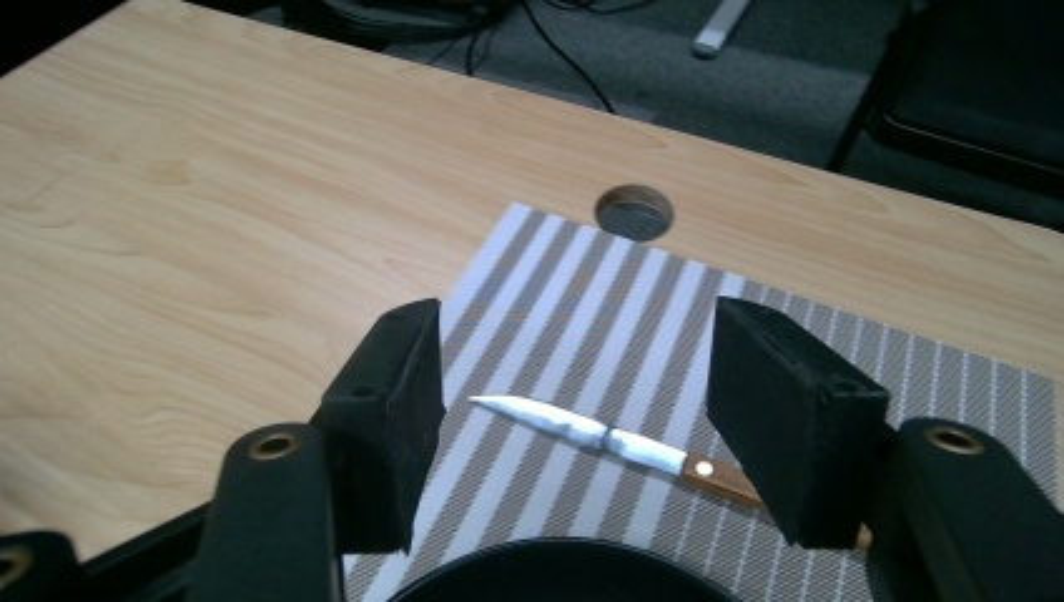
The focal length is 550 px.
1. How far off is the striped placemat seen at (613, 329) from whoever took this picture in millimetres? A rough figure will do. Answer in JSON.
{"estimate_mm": 297}
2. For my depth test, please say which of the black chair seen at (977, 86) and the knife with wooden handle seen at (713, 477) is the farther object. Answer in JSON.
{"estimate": "black chair"}
